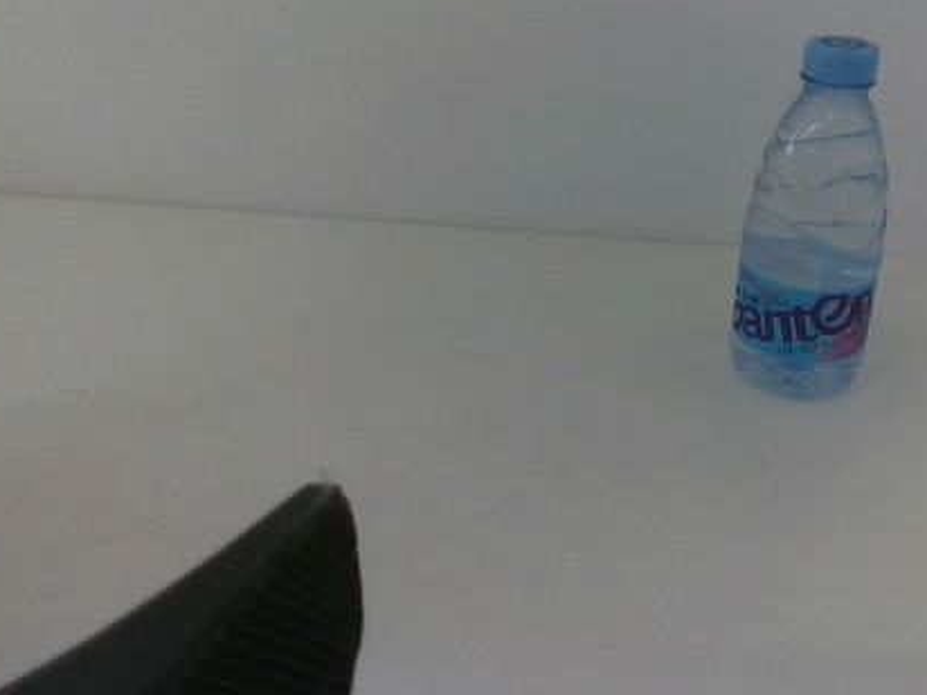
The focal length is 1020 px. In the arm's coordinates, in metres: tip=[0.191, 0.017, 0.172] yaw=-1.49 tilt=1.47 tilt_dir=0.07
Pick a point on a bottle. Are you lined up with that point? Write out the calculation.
Bottle: at (813, 230)
Going straight down, the gripper lands: below the picture
Offset right in the picture ~ 0.087 m
Offset up in the picture ~ 0.320 m
Picture right, in the arm's axes = (cos(yaw), sin(yaw)) = (cos(-1.49), sin(-1.49)) = (0.081, -0.997)
Picture up, in the arm's axes = (-sin(yaw), cos(yaw)) = (0.997, 0.081)
Move = offset right * picture right + offset up * picture up = 0.087 * (0.081, -0.997) + 0.320 * (0.997, 0.081) = (0.326, -0.061) m
Target = tip + move = (0.191, 0.017) + (0.326, -0.061) = (0.517, -0.044) m
Distance to move = sqrt(0.326**2 + (-0.061)**2) = 0.332 m
Lined up (within 0.02 m)? 0.332 >= 0.02, so no
